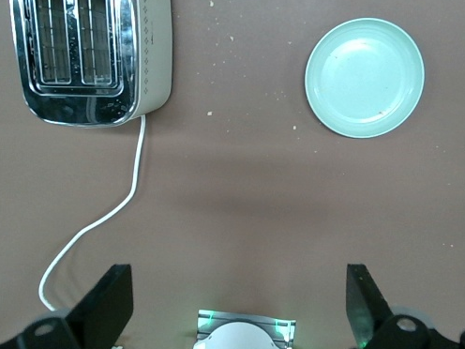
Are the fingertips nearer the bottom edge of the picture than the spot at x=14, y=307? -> No.
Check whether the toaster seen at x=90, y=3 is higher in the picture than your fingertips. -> Yes.
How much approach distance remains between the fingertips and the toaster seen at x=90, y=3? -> 305 millimetres forward.
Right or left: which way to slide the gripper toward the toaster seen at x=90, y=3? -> It's left for the toaster seen at x=90, y=3.
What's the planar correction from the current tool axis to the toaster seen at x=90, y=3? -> You'd move 207 millimetres left and 200 millimetres up.
